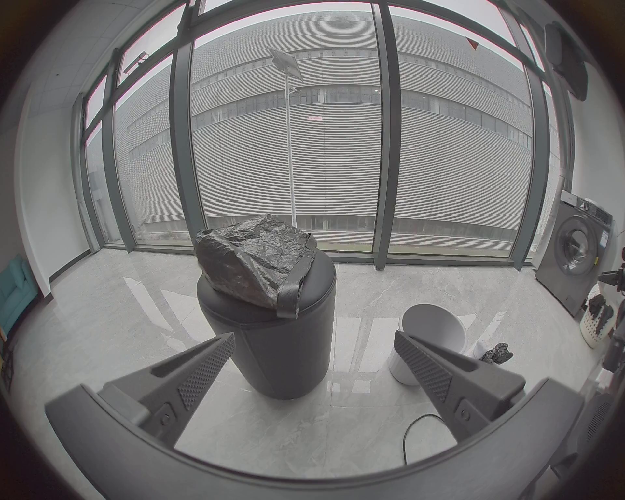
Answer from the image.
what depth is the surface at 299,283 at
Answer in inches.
roughly 10.1 in
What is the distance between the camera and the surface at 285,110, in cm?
roughly 84.2 cm
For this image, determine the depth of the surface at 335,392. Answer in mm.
roughly 458 mm
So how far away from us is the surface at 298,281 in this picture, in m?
roughly 0.255 m
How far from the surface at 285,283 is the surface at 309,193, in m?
roughly 0.935 m
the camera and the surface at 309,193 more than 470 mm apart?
yes
